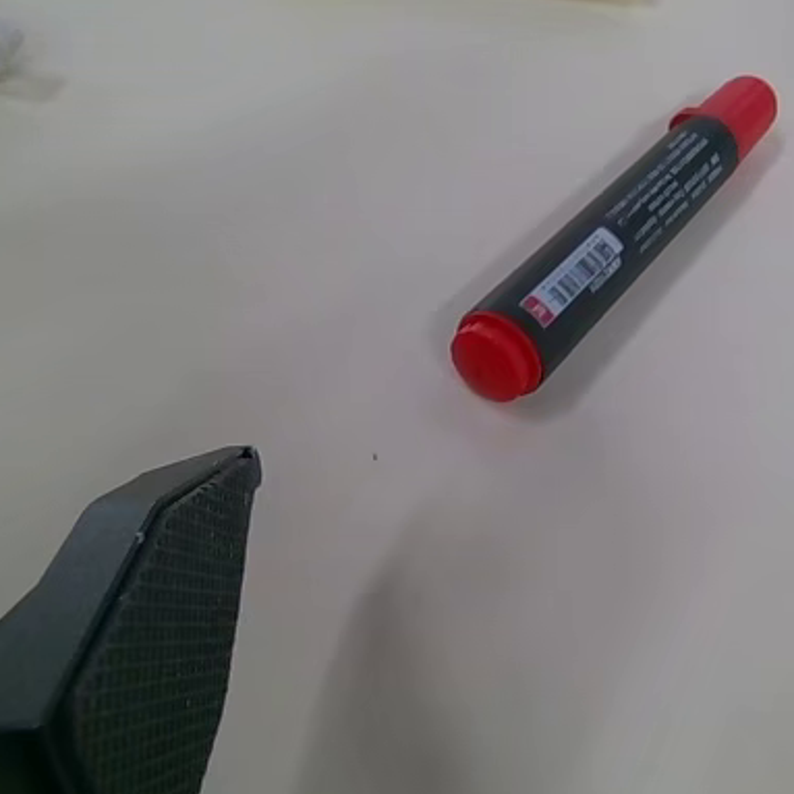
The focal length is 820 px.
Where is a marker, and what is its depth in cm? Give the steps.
Position in the image: (614, 272)
Opposite edges: (588, 205), (648, 265)
Size in the image = sqrt((648 - 588)^2 + (265 - 205)^2) = 85 px
Physical size ≈ 1.8 cm
Distance = focal length * physical size / size in the image = 820 * 1.8 / 85 = 17.4 cm
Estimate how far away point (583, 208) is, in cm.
17.6
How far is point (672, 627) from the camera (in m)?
0.132
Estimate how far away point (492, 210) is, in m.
0.182
